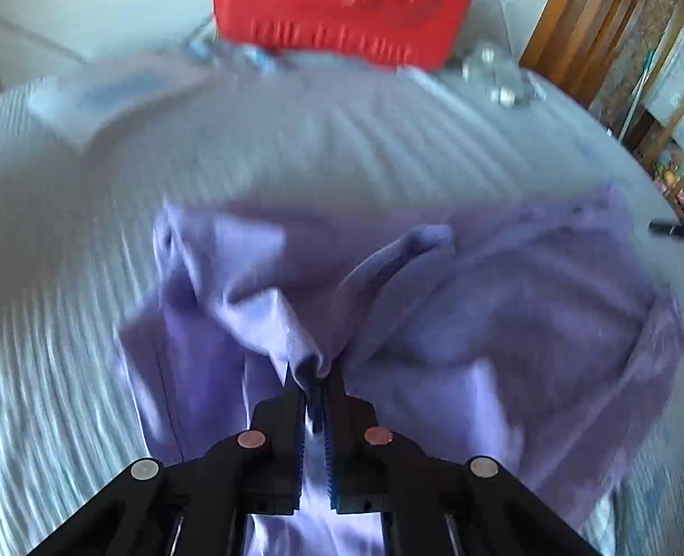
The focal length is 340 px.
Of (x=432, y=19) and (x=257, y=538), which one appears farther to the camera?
(x=432, y=19)

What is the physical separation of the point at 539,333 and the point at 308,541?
192 mm

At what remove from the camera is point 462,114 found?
369 millimetres

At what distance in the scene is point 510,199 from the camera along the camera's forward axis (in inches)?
11.61

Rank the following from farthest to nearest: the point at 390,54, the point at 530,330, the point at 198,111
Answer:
the point at 390,54
the point at 198,111
the point at 530,330

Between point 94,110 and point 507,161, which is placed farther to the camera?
point 507,161

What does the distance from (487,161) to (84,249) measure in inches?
14.24

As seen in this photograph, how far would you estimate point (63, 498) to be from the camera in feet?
0.329

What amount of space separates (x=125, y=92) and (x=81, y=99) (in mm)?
48

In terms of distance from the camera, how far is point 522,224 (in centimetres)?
25.2

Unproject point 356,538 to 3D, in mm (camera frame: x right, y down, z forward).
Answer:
(9, 109, 115)

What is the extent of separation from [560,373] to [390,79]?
36.4 cm

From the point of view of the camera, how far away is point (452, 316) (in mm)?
201

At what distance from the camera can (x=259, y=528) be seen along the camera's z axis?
0.388ft

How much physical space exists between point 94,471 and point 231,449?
119mm

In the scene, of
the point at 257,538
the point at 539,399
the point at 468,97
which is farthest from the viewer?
the point at 468,97

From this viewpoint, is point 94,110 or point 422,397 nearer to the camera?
point 422,397

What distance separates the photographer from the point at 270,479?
0.208ft

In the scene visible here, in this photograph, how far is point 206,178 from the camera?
0.729 ft

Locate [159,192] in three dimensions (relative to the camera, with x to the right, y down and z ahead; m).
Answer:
(-0.124, -0.060, 0.208)

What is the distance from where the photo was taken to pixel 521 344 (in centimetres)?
20.1

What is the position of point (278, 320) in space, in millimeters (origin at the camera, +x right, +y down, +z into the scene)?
(-25, 17, 134)

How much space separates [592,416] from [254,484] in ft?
0.783
